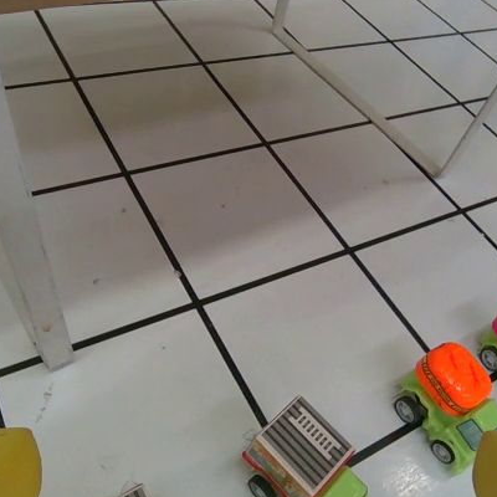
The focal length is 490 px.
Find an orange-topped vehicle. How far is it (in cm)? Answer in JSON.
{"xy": [444, 396], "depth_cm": 21.1}
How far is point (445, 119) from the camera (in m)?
0.402
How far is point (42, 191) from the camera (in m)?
0.274
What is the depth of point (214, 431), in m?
0.213
